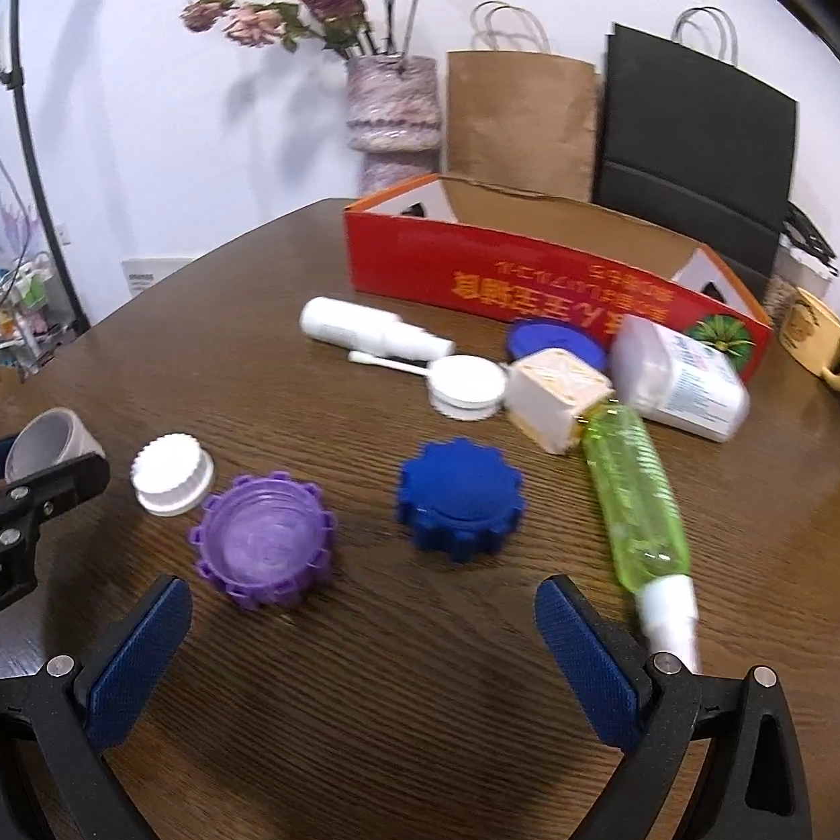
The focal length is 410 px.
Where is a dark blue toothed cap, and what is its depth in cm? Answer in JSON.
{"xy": [460, 499], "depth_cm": 15.4}
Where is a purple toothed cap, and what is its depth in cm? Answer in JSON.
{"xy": [265, 541], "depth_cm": 14.7}
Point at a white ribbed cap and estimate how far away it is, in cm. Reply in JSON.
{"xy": [174, 474], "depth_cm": 17.1}
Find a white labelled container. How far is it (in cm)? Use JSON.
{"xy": [680, 380], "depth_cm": 17.0}
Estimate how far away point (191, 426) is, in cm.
21.6
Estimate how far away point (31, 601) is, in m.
0.141
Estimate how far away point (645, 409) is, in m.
0.191
